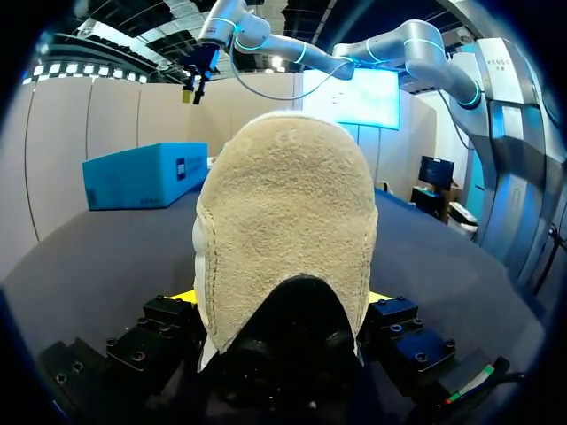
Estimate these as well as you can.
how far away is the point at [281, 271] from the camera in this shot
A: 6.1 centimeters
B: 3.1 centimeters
A

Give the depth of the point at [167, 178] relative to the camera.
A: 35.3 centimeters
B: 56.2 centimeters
A

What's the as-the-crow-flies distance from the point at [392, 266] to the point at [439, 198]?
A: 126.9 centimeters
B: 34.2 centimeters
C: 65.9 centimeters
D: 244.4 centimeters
D

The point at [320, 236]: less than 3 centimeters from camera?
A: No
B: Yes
A

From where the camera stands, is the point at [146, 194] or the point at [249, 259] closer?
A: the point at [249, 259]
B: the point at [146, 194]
A

